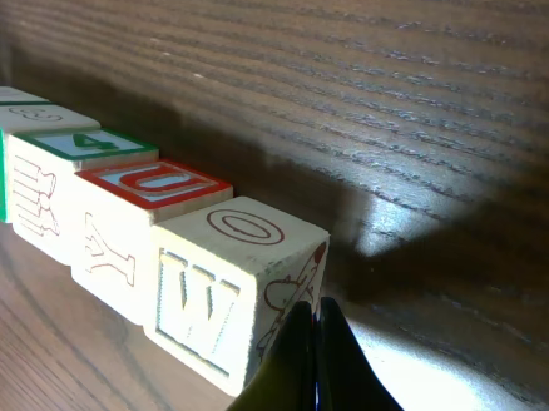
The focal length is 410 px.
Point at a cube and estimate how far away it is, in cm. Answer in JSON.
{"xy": [240, 256], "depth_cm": 8.1}
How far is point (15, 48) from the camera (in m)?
0.15
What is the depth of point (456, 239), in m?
0.08
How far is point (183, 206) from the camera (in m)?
0.10
